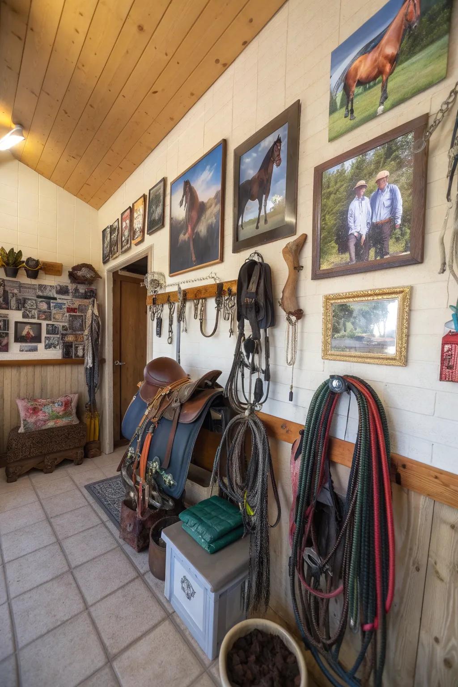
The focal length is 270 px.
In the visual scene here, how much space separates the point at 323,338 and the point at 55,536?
2346 millimetres

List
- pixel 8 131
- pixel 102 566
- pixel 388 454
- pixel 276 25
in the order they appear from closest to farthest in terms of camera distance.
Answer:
pixel 388 454 < pixel 276 25 < pixel 102 566 < pixel 8 131

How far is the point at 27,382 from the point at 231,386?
291 cm

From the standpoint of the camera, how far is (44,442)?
2.91 meters

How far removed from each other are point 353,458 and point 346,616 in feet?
1.73

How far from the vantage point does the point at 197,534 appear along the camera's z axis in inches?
53.9

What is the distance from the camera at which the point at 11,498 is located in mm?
2439

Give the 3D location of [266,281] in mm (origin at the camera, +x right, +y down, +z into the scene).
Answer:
(192, -314, 1366)

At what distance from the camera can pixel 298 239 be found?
4.15 ft

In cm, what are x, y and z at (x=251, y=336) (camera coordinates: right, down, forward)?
(12, -4, 141)

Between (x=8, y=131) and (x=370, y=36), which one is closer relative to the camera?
(x=370, y=36)

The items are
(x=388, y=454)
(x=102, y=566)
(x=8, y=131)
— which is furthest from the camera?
(x=8, y=131)

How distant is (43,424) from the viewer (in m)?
2.95

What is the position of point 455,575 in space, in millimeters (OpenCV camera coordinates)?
(718, 735, 854)

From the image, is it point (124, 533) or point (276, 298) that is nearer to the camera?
point (276, 298)

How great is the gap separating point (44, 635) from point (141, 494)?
0.70 m

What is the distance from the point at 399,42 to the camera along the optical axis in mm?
948

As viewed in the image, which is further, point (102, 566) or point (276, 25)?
point (102, 566)

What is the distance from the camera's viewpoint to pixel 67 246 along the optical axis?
11.2 ft

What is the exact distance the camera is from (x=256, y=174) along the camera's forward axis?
1.51 meters

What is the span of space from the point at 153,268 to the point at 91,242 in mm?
1661

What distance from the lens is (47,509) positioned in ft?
7.53

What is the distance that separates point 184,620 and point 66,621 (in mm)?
598
